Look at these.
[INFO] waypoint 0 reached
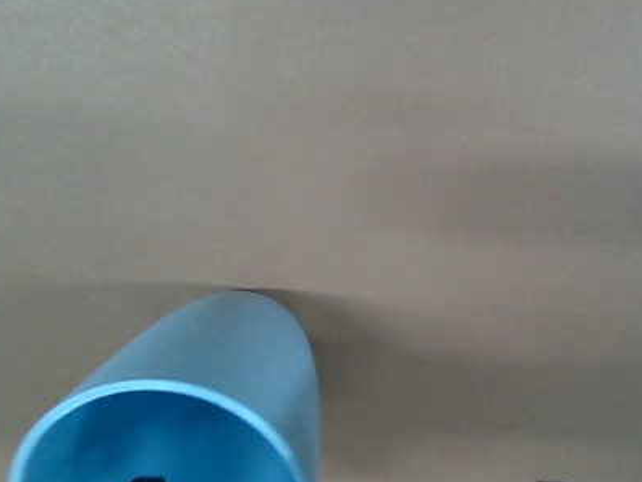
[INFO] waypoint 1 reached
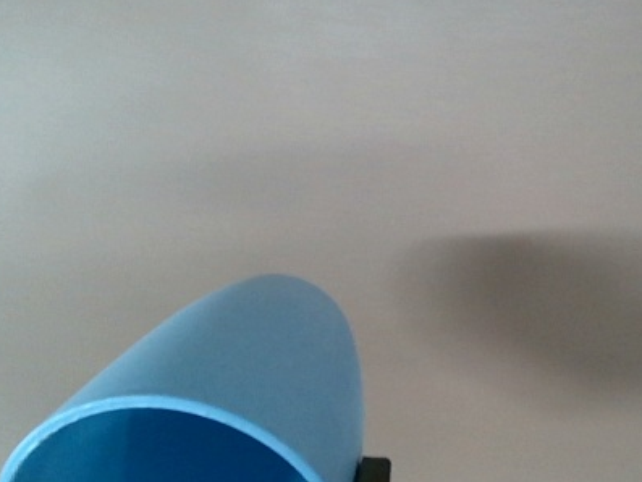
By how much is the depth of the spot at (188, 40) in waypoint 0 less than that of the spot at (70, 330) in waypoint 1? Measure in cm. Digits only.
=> 22.2
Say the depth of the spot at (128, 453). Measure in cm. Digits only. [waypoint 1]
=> 17.7
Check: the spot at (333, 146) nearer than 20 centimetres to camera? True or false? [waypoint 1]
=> false
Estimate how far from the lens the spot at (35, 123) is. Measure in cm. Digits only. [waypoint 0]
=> 24.8
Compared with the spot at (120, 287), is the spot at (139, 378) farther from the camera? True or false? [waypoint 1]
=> false
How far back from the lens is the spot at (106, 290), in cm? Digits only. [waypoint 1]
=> 42.3
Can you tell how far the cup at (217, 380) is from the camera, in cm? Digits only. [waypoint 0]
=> 16.2
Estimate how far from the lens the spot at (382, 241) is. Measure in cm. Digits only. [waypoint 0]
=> 24.3
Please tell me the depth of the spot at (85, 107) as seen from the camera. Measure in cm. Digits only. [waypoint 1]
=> 38.2
